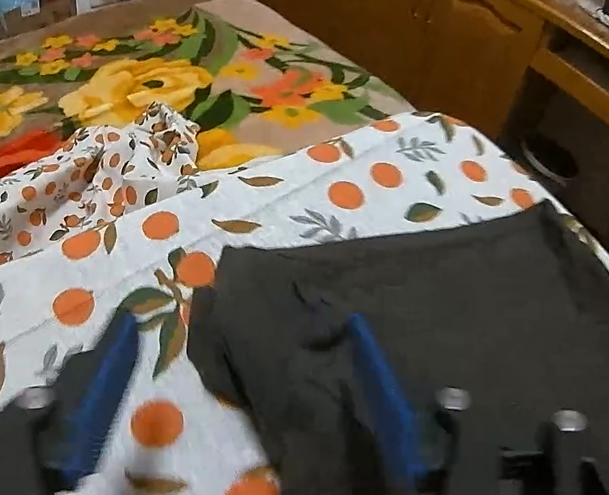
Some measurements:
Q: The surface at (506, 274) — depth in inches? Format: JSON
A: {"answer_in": 8.3}
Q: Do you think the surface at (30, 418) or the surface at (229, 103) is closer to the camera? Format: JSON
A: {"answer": "surface at (30, 418)"}
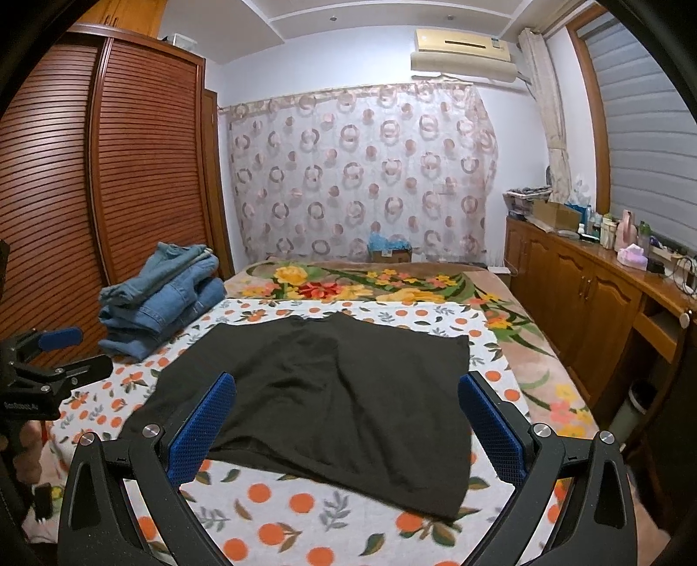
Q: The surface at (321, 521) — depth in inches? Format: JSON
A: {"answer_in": 4.3}
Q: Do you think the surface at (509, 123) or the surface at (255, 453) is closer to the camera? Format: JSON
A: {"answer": "surface at (255, 453)"}
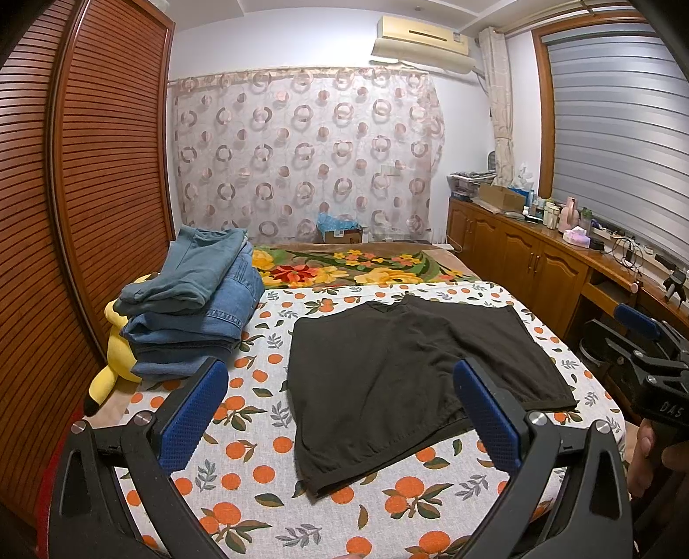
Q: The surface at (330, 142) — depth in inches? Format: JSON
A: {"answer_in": 75.8}
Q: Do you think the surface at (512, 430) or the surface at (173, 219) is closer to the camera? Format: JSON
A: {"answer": "surface at (512, 430)"}
